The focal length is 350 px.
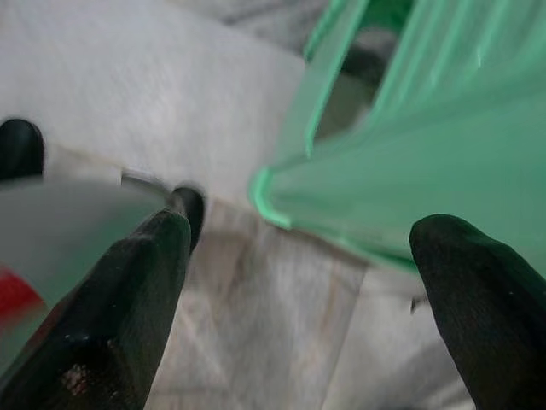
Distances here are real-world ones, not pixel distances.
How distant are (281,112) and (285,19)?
0.162 meters

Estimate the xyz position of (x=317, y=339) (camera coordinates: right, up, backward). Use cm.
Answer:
(8.5, -26.7, -65.5)

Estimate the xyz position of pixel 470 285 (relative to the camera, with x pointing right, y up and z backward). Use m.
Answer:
(0.043, -0.018, -0.073)

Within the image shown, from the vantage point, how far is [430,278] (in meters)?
0.093

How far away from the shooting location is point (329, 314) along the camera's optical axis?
654 mm

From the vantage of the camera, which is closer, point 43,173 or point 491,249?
point 491,249

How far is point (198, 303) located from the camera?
62.0cm

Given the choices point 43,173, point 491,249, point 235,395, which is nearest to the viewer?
point 491,249

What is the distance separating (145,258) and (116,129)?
57.7 centimetres

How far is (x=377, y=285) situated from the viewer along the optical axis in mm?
661

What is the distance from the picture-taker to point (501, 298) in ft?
0.212

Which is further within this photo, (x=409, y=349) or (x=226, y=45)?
(x=409, y=349)

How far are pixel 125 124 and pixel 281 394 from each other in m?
0.575

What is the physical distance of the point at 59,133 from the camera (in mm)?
568

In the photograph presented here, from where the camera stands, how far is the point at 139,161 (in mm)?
589

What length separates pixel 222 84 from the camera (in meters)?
0.594

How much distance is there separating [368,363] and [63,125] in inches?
27.99

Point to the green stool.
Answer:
[426,128]
